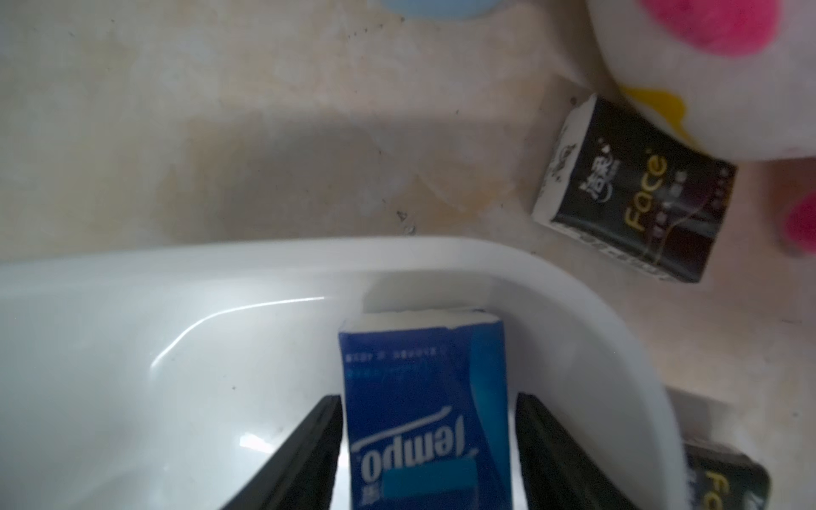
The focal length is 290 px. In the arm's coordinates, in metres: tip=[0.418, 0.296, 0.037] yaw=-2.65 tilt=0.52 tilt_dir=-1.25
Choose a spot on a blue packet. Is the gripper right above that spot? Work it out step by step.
Blue packet: at (432, 427)
Going straight down, the gripper lands at: (418, 413)
Offset right in the picture ~ 0.001 m
Offset up in the picture ~ 0.005 m (measured parallel to the ground, though from here the point appears below the landing spot)
Picture right, in the arm's axes = (cos(yaw), sin(yaw)) = (cos(-2.65), sin(-2.65)) = (-0.882, -0.472)
Picture up, in the arm's axes = (-sin(yaw), cos(yaw)) = (0.472, -0.882)
Move = offset right * picture right + offset up * picture up = 0.001 * (-0.882, -0.472) + 0.005 * (0.472, -0.882) = (0.001, -0.005) m
Target = tip + move = (0.418, 0.296) + (0.001, -0.005) = (0.419, 0.291) m
Distance to move = sqrt(0.001**2 + (-0.005)**2) = 0.005 m
Lined up (within 0.02 m)? 0.005 < 0.02, so yes
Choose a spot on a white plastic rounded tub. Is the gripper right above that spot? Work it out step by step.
White plastic rounded tub: at (171, 355)
Going straight down, the gripper lands at: (418, 413)
Offset right in the picture ~ -0.090 m
Offset up in the picture ~ 0.016 m
Picture right, in the arm's axes = (cos(yaw), sin(yaw)) = (cos(-2.65), sin(-2.65)) = (-0.882, -0.472)
Picture up, in the arm's axes = (-sin(yaw), cos(yaw)) = (0.472, -0.882)
Move = offset right * picture right + offset up * picture up = -0.090 * (-0.882, -0.472) + 0.016 * (0.472, -0.882) = (0.087, 0.028) m
Target = tip + move = (0.418, 0.296) + (0.087, 0.028) = (0.505, 0.324) m
Distance to move = sqrt(0.087**2 + 0.028**2) = 0.091 m
Lined up (within 0.02 m)? 0.091 >= 0.02, so no
